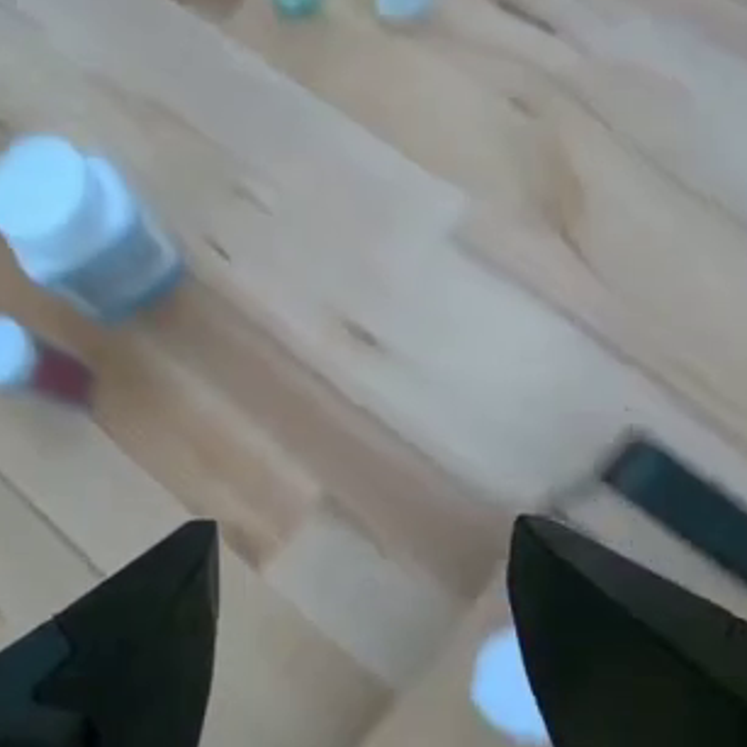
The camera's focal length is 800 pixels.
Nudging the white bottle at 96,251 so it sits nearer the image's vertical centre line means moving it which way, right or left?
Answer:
Right
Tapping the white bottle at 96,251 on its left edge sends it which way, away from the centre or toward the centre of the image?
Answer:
Toward the centre
